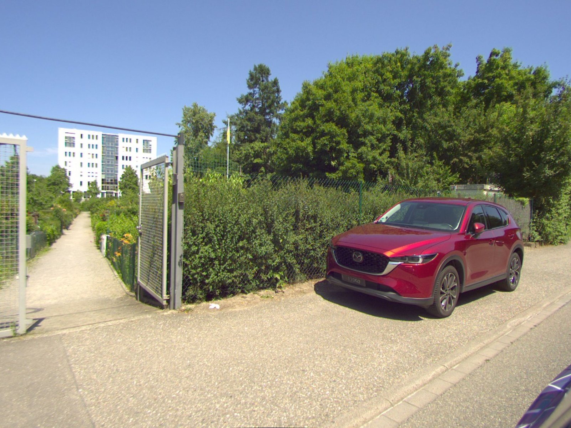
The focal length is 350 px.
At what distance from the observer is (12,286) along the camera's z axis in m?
8.60

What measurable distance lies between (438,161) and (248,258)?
2103 cm

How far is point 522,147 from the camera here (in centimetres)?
1478

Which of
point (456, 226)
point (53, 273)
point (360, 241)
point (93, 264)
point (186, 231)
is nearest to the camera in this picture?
point (186, 231)

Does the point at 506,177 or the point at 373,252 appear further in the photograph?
the point at 506,177

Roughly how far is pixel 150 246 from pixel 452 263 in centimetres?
467

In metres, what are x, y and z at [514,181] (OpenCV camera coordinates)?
(9.28, -1.27, 14.69)

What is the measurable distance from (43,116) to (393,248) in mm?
4417

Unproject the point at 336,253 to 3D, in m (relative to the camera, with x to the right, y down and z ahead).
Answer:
(0.78, 0.58, 5.47)

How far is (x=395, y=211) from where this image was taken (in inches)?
266

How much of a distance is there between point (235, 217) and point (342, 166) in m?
20.0

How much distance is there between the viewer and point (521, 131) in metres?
15.0

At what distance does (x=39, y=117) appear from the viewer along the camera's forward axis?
372cm

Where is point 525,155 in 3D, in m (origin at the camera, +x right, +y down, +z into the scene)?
(9.70, -2.29, 14.61)

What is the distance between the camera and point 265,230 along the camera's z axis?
18.8 feet

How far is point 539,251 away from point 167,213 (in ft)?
42.3

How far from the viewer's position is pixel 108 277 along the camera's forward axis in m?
10.1

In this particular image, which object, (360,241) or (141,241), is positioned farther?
(141,241)

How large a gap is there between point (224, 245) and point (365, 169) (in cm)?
2298

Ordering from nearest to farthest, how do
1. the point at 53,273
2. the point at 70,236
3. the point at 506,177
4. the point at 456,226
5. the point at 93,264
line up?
the point at 456,226 < the point at 53,273 < the point at 93,264 < the point at 506,177 < the point at 70,236

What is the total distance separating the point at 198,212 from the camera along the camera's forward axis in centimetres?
500

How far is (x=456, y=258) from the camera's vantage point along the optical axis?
5.09 metres

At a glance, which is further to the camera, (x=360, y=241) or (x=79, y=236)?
(x=79, y=236)
